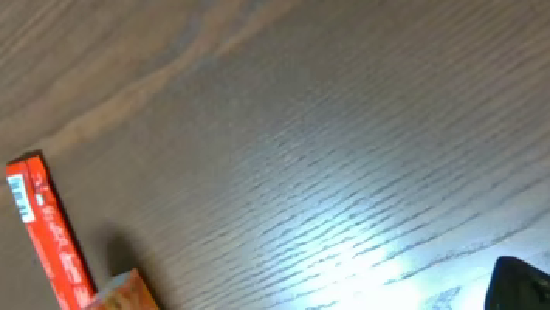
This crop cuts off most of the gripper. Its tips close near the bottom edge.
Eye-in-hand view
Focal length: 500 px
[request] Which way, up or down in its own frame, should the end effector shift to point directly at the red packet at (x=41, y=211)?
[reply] Down
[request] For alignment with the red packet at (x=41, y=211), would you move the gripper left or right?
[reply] Left
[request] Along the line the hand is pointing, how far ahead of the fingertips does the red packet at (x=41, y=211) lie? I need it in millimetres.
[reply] ~209 mm
